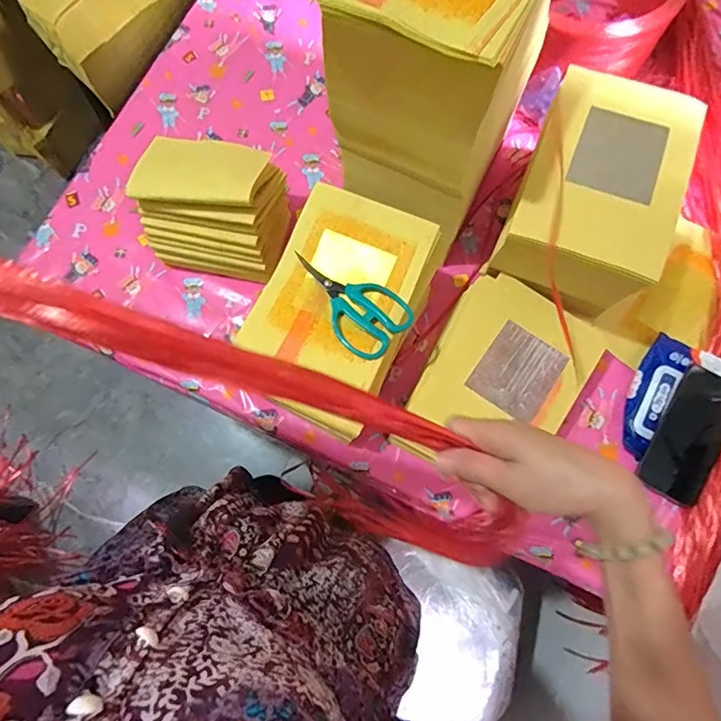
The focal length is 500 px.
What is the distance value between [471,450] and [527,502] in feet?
0.168

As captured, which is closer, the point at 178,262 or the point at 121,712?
the point at 121,712

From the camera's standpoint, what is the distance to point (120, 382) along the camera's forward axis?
4.561ft

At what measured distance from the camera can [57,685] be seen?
212 millimetres

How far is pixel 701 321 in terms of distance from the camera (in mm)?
672

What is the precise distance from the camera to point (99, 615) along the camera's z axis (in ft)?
0.825

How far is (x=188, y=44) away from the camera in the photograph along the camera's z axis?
30.63 inches

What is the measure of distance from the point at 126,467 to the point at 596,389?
1199mm

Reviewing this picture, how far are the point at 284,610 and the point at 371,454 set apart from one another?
1.026ft

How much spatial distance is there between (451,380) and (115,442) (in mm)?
1102

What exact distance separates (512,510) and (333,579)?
0.254m

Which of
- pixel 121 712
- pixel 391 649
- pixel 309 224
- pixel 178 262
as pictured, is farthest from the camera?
pixel 178 262

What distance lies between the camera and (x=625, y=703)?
0.309 meters

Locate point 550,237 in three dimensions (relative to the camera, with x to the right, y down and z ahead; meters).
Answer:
(0.201, -0.130, 0.525)

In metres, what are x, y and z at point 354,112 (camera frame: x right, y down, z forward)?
(-0.006, -0.257, 0.518)

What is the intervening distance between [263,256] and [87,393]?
39.80 inches

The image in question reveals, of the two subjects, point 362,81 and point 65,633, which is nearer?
point 65,633

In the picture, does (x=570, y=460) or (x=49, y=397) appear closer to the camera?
(x=570, y=460)

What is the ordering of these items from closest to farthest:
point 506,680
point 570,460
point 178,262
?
1. point 570,460
2. point 178,262
3. point 506,680

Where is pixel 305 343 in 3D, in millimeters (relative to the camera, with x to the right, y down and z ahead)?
(-61, -19, 555)

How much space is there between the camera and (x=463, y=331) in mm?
633

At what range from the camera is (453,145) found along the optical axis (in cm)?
49.3

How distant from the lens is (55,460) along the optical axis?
1.363 meters
